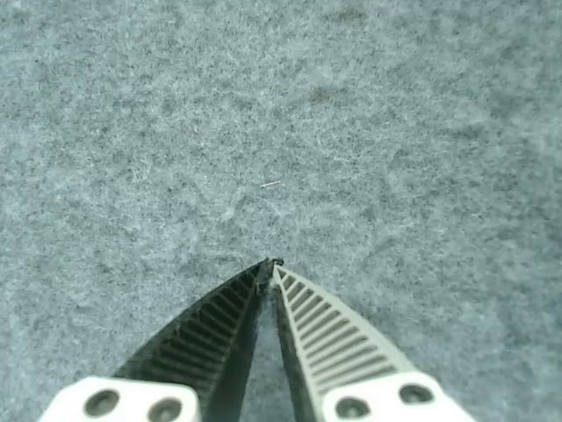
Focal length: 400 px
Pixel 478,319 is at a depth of 12.6 cm.
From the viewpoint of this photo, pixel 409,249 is 13.1 cm away.
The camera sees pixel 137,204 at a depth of 14.9 cm.
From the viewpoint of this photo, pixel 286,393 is 13.0 cm away.
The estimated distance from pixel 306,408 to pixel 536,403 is 8.4 cm.
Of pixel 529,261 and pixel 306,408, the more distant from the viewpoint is pixel 529,261.
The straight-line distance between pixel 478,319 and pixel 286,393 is 6.6 cm.
